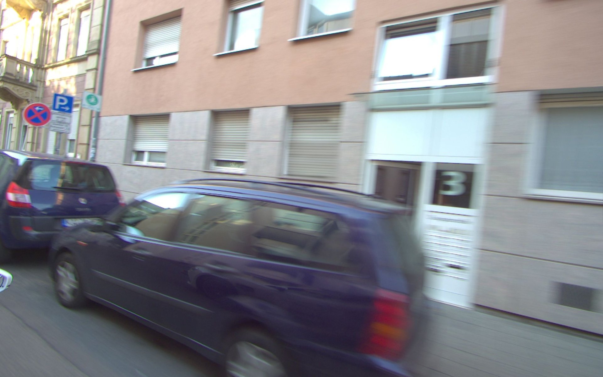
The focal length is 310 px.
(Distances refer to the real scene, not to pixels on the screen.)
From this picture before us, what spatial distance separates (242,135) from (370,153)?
321 centimetres

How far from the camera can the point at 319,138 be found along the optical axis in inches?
242

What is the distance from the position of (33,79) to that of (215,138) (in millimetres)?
10686

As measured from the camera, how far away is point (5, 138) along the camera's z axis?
14.9 meters

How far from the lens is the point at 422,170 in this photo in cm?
541

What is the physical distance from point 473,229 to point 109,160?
10.1 metres

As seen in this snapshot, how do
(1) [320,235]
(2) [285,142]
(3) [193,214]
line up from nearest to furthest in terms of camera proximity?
(3) [193,214], (1) [320,235], (2) [285,142]

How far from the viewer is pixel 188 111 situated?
311 inches

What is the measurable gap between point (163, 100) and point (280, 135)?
4.15m

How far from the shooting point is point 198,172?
24.8ft

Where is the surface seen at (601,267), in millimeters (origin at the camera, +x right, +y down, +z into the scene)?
(3683, 840, 3816)

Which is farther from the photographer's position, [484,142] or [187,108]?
[187,108]

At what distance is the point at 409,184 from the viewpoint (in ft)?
30.0

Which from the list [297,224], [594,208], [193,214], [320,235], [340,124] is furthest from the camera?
[340,124]

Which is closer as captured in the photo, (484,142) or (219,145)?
(484,142)

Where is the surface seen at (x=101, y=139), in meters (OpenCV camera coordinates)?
(-6.51, -1.79, 10.04)

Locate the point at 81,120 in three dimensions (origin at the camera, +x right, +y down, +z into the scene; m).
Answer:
(-7.68, -2.54, 10.76)

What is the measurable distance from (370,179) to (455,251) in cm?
175

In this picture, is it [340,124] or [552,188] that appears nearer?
[552,188]

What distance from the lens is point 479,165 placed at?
464 centimetres

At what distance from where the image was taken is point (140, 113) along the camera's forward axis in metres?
8.99

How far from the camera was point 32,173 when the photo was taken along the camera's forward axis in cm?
444

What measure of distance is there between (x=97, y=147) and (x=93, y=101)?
2.56 meters
